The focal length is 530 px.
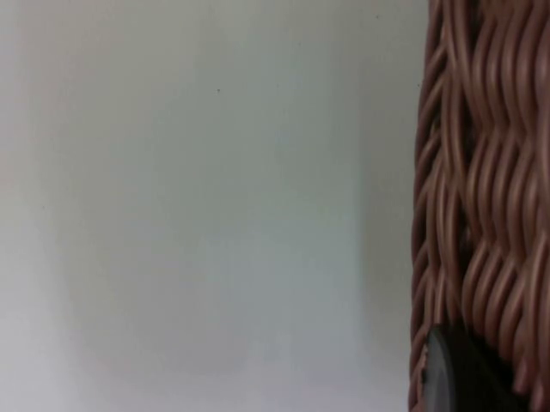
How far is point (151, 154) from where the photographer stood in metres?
0.23

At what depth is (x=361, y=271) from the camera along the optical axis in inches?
10.99

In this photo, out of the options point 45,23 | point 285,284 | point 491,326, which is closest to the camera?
point 491,326

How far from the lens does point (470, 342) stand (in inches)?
5.06

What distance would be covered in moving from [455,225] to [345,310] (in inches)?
5.61

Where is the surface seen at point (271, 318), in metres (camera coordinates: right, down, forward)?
(-0.004, 0.051, 0.262)

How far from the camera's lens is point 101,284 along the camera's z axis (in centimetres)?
22.9

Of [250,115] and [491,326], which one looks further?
[250,115]

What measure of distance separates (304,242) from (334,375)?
0.07 m

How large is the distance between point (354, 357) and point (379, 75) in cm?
14.8

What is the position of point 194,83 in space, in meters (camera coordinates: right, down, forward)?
(-0.037, -0.059, 0.234)

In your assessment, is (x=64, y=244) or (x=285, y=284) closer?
(x=64, y=244)

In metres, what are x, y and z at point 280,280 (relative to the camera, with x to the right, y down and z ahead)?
(0.001, 0.032, 0.262)

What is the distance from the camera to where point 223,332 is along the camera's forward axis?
0.831 feet

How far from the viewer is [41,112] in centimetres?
21.3

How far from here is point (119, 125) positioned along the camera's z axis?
22.4 centimetres

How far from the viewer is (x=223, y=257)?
9.78 inches

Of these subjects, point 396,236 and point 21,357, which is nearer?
point 21,357

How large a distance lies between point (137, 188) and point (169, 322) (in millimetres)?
63

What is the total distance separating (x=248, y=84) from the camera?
0.24 metres

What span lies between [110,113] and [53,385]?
11.8 cm

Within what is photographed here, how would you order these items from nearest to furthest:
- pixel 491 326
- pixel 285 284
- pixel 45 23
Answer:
pixel 491 326
pixel 45 23
pixel 285 284

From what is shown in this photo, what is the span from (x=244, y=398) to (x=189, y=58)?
0.536 feet
